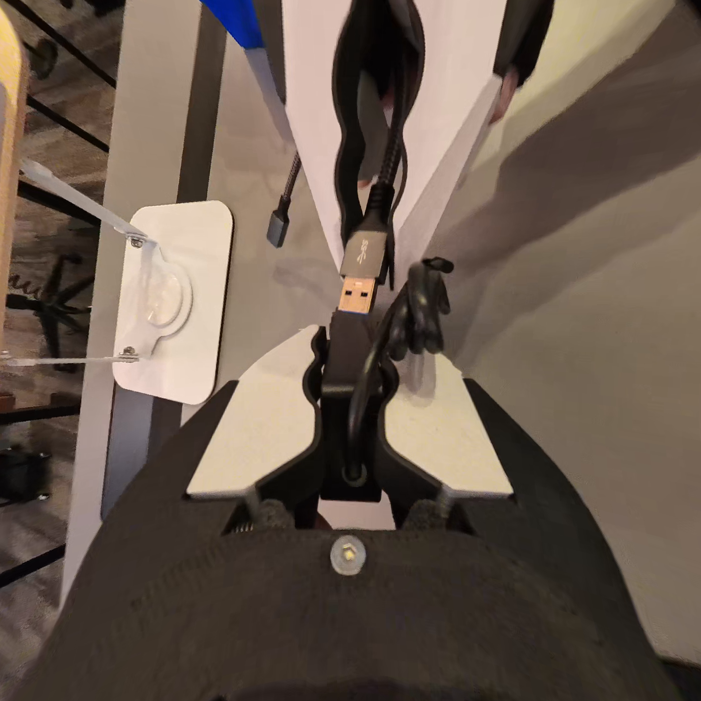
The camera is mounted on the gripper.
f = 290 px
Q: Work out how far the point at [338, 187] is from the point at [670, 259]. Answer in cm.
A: 23.3 centimeters
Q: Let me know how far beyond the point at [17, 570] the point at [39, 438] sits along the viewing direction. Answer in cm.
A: 63.1 centimeters
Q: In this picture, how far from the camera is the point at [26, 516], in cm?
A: 180.2 centimeters
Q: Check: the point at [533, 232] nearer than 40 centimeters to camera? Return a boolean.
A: true
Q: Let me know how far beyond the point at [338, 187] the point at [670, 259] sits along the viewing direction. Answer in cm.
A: 9.2 centimeters
